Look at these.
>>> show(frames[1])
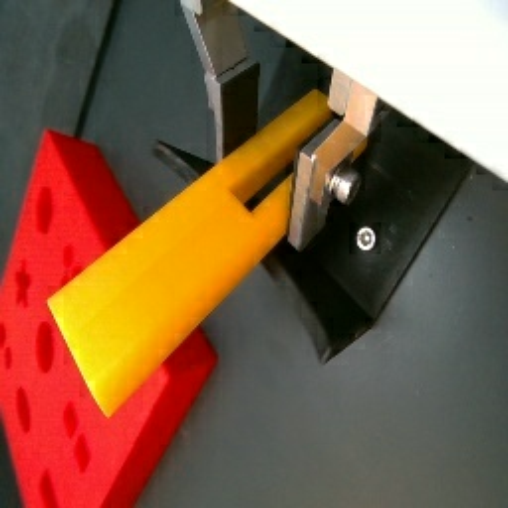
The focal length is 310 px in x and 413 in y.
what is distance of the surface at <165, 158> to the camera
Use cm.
16.6
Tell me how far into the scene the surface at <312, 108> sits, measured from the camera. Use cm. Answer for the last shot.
17.6
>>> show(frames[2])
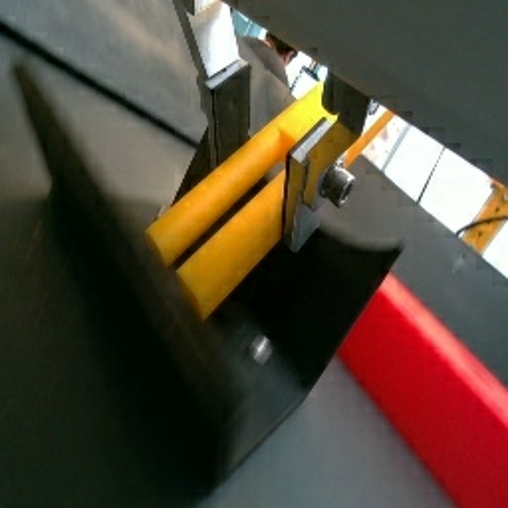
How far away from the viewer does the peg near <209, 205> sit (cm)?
13.3
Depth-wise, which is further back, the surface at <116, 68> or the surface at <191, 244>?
surface at <116, 68>
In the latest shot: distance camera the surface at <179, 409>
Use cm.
10.3
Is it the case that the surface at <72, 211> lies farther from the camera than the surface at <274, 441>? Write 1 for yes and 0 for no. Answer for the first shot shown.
1
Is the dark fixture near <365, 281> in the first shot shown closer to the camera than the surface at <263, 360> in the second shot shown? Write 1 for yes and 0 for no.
0
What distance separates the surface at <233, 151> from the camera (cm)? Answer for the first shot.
15.7
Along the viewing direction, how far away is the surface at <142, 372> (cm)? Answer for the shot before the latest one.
10.9
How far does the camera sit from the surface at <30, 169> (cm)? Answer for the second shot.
14.1
